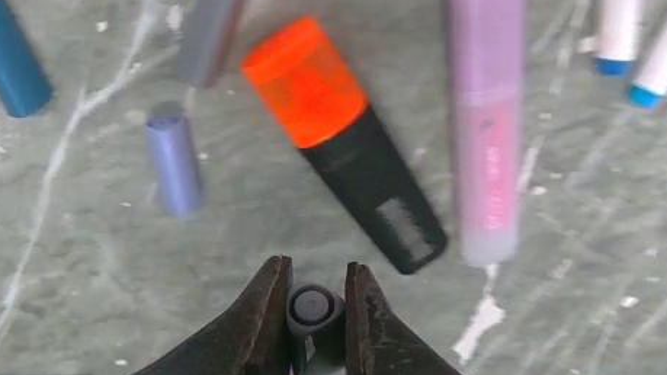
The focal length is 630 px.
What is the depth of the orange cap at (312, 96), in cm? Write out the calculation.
Physical span ≈ 3.5 cm
Opposite edges: (273, 36), (337, 133)
Span in the image = √((337 − 273)² + (133 − 36)²) = 116 px
Depth = focal length × physical span ÷ span in the image = 630 × 3.5 ÷ 116 = 19.0 cm
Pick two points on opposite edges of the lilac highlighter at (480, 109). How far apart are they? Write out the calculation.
Physical span ≈ 2.2 cm
Opposite edges: (455, 109), (520, 109)
Span in the image = 520 − 455 = 65 px
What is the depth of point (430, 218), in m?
0.23
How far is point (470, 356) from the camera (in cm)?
29.1
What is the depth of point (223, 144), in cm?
20.4
